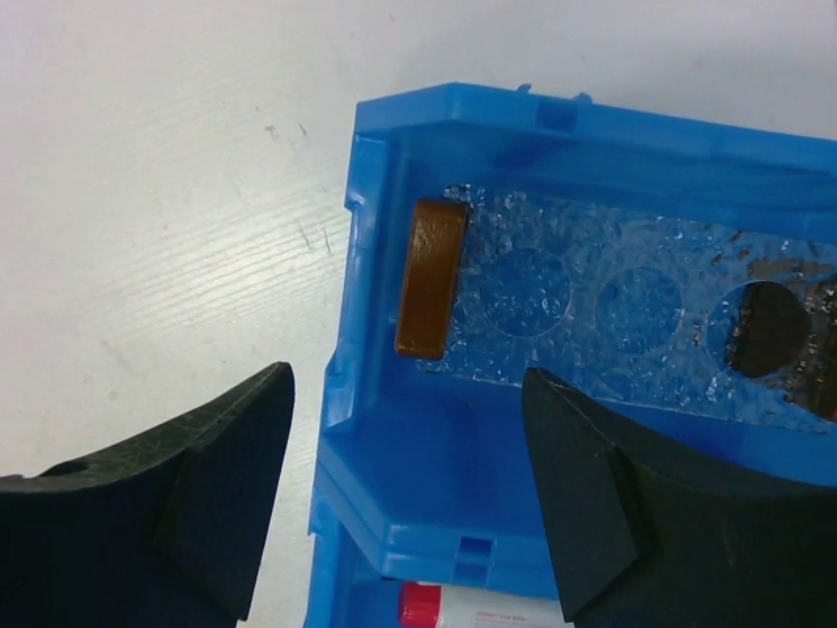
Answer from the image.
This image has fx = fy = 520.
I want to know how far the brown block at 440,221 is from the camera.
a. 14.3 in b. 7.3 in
b
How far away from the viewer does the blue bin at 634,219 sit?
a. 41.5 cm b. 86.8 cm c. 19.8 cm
c
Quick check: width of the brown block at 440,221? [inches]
0.7 in.
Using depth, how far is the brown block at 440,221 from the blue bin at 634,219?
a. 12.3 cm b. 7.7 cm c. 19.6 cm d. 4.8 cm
b
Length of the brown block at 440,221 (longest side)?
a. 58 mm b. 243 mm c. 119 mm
a
